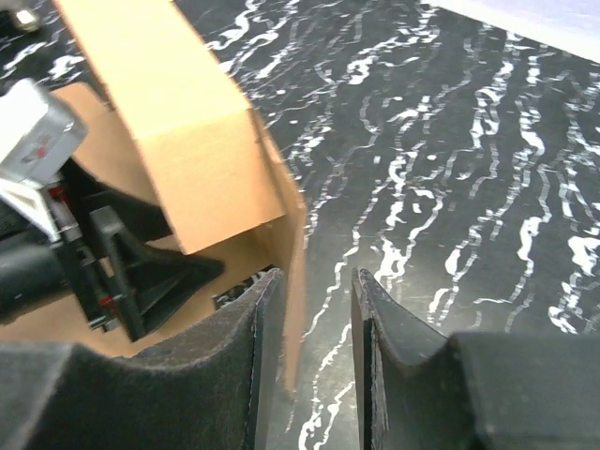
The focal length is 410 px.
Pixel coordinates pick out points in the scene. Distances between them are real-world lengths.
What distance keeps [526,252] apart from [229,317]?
1.166 ft

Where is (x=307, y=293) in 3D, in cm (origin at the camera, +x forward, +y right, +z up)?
(35.7, 0.8, -6.0)

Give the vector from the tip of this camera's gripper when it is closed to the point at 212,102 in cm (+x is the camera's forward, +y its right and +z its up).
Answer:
(5.9, -4.9, 8.0)

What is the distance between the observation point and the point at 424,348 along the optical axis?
0.239 ft

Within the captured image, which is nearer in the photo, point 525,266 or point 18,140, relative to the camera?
point 18,140

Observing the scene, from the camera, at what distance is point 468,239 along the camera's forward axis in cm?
37.6

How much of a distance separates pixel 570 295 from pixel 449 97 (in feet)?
0.839

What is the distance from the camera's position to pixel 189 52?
233 millimetres

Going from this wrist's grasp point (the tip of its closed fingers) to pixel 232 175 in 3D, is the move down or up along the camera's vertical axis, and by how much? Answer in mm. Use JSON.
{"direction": "up", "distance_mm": 44}

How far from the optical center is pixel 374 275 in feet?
1.189

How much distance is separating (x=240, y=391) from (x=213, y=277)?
0.807 ft

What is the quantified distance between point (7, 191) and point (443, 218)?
335 millimetres

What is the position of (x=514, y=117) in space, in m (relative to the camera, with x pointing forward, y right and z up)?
(0.449, 0.248, 0.125)

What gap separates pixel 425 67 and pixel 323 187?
0.220m

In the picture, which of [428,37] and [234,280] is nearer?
[234,280]

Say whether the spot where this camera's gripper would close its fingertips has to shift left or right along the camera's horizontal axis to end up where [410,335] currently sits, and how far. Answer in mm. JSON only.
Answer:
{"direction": "right", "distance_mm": 17}

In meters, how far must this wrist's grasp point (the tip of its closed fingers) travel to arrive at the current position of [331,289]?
0.213

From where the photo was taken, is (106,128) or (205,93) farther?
(106,128)

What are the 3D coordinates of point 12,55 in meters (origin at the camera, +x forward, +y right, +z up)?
(0.515, -0.340, 0.201)

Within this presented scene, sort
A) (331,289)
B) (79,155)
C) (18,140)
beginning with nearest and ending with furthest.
(18,140) < (331,289) < (79,155)

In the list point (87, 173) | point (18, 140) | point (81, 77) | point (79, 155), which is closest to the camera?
point (18, 140)

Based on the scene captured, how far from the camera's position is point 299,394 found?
0.316m

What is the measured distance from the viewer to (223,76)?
0.723 feet

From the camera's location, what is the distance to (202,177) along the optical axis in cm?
20.6

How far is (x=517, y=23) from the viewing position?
0.522 m

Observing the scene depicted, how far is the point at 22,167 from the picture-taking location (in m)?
0.213

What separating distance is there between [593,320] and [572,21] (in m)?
0.393
